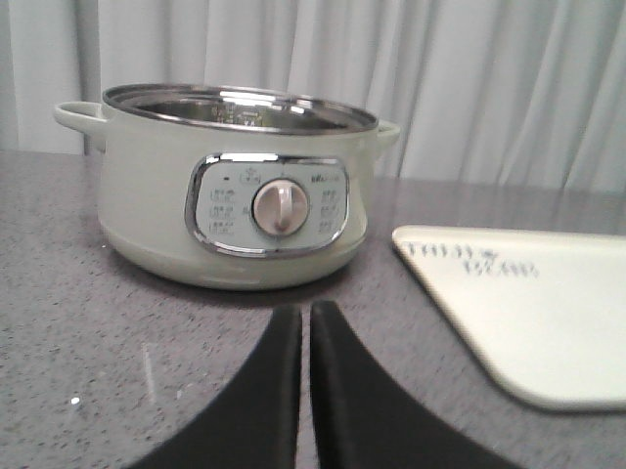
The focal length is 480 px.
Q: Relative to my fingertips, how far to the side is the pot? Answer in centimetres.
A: 4.2 centimeters to the left.
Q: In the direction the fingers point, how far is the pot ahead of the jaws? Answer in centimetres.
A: 21.2 centimeters.
